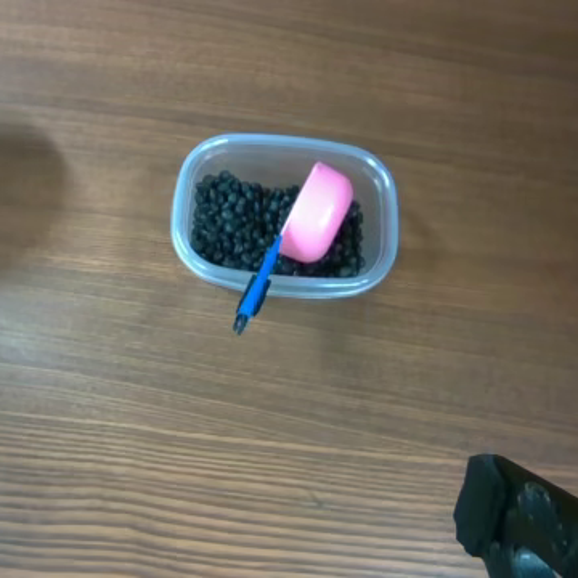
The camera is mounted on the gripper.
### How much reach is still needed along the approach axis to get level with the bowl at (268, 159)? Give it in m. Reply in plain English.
Along where the gripper points, the separation between its tips and the bowl at (268, 159) is 0.337 m.

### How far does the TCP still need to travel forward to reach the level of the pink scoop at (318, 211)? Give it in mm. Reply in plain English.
To be level with the pink scoop at (318, 211), the gripper must still advance 281 mm.

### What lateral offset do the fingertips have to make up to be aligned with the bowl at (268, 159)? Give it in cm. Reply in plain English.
For the fingers to line up with the bowl at (268, 159), the hand should shift 3.3 cm right.

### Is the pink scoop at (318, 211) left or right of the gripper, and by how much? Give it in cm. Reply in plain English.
Relative to the jaws, the side-to-side position of the pink scoop at (318, 211) is 6.5 cm right.

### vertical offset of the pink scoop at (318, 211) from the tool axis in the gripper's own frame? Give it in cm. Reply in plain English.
The gripper's vertical error to the pink scoop at (318, 211), expressed in its own frame, is 3.1 cm down.

